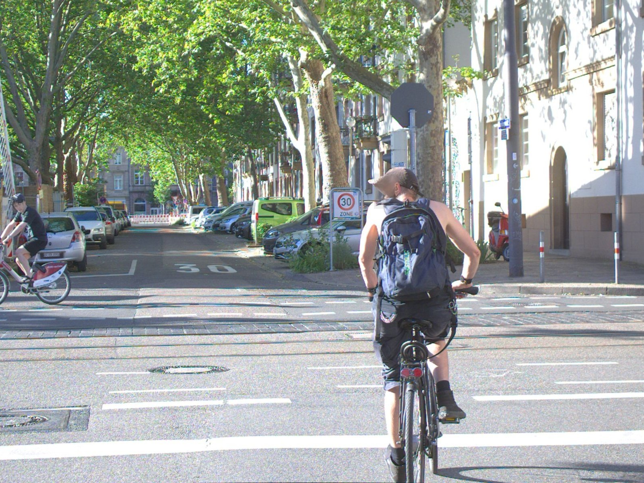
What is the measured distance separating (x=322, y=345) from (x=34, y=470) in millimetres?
7837

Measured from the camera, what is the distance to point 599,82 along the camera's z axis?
110 ft

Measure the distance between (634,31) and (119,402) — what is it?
2228 cm

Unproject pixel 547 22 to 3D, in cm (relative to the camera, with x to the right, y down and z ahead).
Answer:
(617, -596, 3779)

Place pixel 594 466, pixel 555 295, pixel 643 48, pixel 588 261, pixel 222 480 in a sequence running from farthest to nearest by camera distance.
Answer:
pixel 588 261, pixel 643 48, pixel 555 295, pixel 594 466, pixel 222 480

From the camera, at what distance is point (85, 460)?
873cm

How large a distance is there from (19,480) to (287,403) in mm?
3395

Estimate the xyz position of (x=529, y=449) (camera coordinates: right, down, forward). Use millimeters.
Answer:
(1367, 1362, 9107)

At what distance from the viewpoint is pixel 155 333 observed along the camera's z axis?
59.5 feet

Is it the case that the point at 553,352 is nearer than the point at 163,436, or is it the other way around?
the point at 163,436

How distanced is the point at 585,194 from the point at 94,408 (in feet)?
83.3

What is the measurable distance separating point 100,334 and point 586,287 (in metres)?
10.6

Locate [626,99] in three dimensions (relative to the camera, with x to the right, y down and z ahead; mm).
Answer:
(7075, -3280, 32154)

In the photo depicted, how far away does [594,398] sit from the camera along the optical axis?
1146 centimetres

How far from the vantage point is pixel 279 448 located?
901 centimetres

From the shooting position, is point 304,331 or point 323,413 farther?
point 304,331

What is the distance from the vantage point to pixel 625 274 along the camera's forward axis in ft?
91.2

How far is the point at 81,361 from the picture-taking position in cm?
1463

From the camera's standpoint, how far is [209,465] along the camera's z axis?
848 cm

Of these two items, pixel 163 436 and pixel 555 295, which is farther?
pixel 555 295

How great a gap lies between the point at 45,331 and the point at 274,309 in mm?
4427

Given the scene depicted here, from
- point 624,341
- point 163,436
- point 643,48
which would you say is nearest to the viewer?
point 163,436

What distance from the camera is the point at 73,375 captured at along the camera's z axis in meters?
13.0
